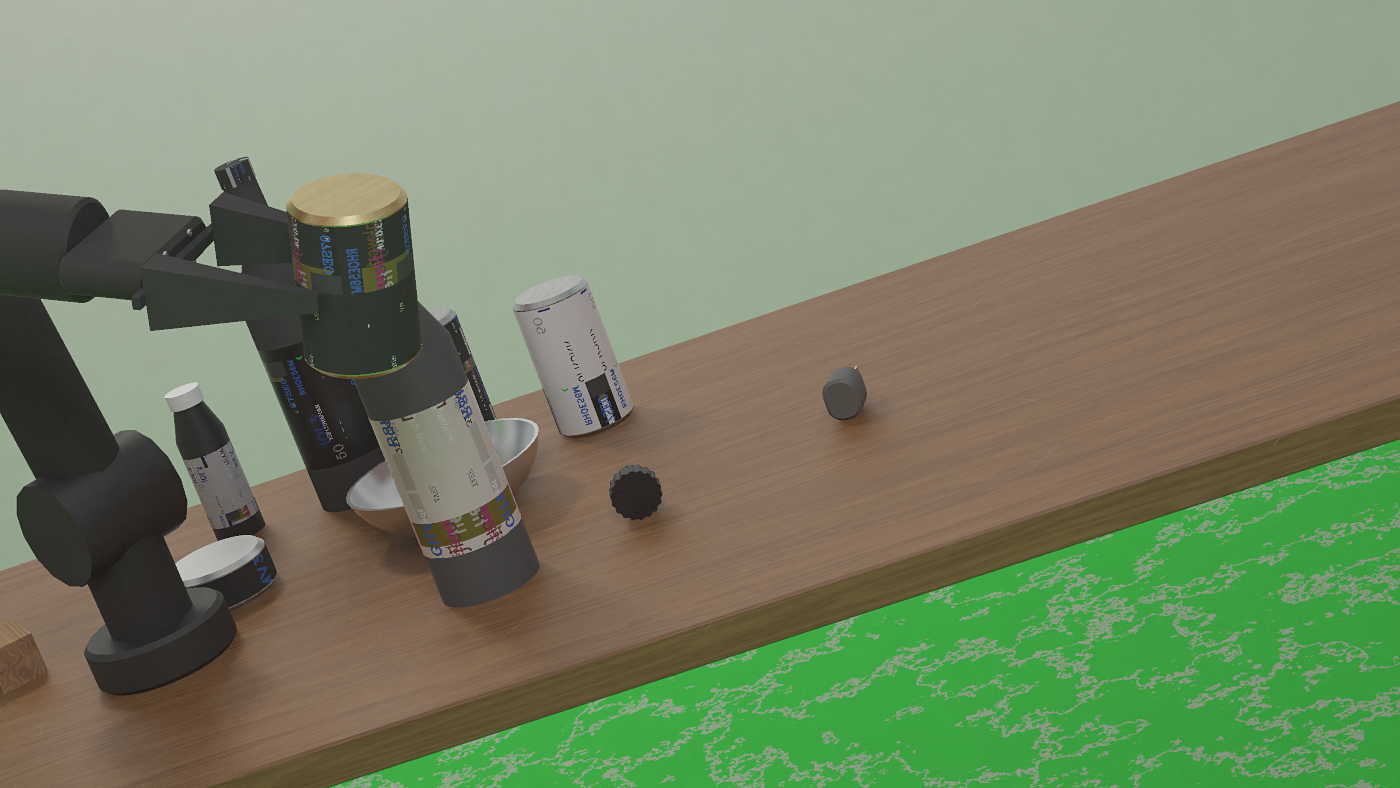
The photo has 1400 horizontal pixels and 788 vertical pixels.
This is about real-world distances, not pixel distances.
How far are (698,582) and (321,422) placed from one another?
0.52m

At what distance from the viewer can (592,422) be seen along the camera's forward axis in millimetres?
2189

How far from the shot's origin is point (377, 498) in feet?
7.01

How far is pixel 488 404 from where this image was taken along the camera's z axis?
2252mm

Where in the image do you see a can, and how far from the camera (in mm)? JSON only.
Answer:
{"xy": [573, 356], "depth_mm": 2172}

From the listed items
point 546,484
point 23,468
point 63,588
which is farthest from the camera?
point 23,468

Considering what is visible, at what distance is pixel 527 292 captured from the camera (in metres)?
2.20

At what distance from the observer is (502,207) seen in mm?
4315

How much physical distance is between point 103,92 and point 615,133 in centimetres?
84.7

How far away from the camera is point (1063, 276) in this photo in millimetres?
2169

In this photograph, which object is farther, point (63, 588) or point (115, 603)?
point (63, 588)

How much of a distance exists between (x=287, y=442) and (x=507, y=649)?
9.081 ft

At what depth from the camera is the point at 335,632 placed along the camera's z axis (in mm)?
1963

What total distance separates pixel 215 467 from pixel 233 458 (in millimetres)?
19

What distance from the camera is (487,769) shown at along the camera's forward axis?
355.8 cm

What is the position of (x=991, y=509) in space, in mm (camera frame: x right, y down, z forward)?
(192, 76, 1757)

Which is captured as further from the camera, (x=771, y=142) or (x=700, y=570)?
(x=771, y=142)

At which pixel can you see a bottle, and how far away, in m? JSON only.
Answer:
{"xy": [449, 473], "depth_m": 1.885}

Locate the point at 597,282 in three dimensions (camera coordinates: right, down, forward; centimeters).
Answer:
(-16.7, -18.1, 433.7)
